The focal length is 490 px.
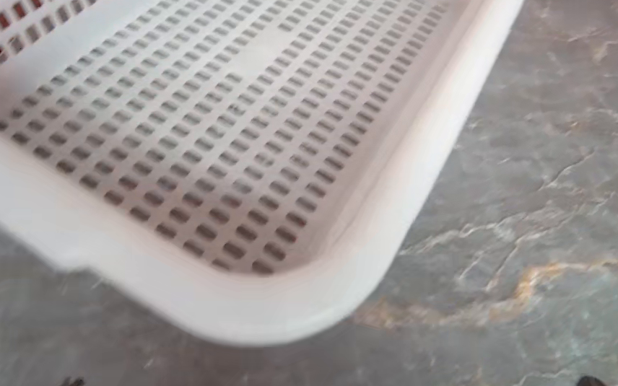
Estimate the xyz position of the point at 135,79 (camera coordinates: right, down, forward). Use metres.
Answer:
(-0.101, -0.063, 0.284)

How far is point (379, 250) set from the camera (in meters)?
0.121

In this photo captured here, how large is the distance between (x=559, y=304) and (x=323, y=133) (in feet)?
0.463

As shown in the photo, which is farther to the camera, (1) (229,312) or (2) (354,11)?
(2) (354,11)

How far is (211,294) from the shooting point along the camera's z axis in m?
0.112

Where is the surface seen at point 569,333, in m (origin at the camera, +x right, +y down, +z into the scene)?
(0.118, 0.058, 0.225)

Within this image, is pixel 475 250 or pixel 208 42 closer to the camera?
pixel 475 250

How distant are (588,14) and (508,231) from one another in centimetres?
22.1

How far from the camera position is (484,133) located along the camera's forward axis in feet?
0.942

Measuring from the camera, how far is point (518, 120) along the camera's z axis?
29.6 cm

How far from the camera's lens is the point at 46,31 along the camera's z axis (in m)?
0.280

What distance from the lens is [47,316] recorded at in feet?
0.707

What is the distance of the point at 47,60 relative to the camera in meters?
0.278

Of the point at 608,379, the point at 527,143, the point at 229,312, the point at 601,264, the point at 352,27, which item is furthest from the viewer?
the point at 352,27

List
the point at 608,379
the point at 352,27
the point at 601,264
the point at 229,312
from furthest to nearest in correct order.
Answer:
the point at 352,27 > the point at 601,264 > the point at 608,379 > the point at 229,312

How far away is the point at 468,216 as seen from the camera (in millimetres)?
255

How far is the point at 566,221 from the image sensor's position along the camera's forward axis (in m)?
0.258

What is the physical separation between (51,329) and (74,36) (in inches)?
6.41

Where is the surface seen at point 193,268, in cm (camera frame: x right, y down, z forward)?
(-2.6, 1.5, 11.5)

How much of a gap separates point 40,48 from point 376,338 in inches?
9.19

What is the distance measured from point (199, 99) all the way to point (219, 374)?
0.463 ft

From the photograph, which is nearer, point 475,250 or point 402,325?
point 402,325

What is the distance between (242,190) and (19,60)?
14.3 centimetres
